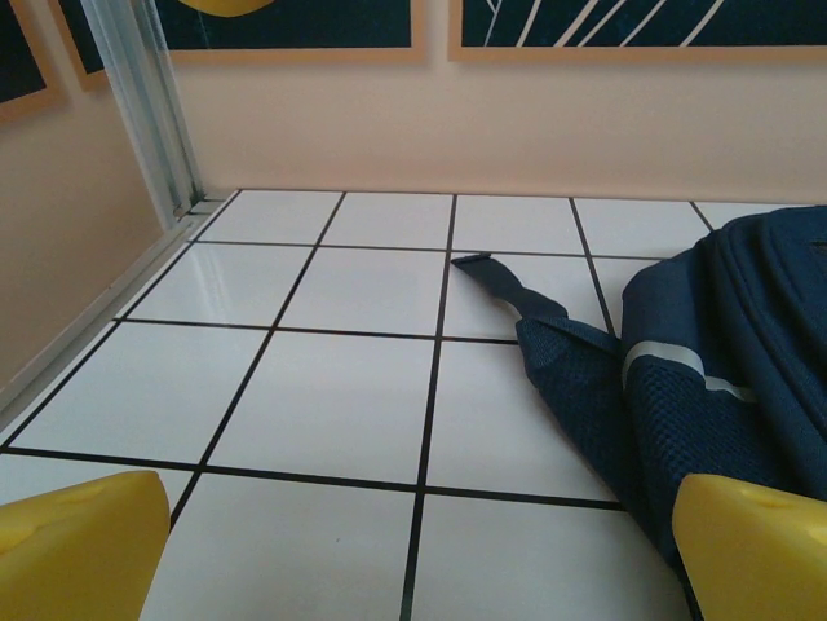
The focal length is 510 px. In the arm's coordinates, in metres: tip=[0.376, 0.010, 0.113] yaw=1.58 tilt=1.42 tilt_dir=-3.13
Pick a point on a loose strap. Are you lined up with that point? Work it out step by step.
Loose strap: at (507, 280)
Spot straight below the gripper: below the image
Error right in the image ~ 0.059 m
Error up in the image ~ 0.232 m
Image right, in the arm's axes = (cos(yaw), sin(yaw)) = (cos(1.58), sin(1.58)) = (-0.009, 1.000)
Image up, in the arm's axes = (-sin(yaw), cos(yaw)) = (-1.000, -0.009)
Move = error right * image right + error up * image up = 0.059 * (-0.009, 1.000) + 0.232 * (-1.000, -0.009) = (-0.233, 0.057) m
Goal = tip + move = (0.376, 0.010) + (-0.233, 0.057) = (0.143, 0.067) m
Length of the move = sqrt((-0.233)**2 + 0.057**2) = 0.240 m
Lined up (within 0.02 m)? 0.240 >= 0.02, so no
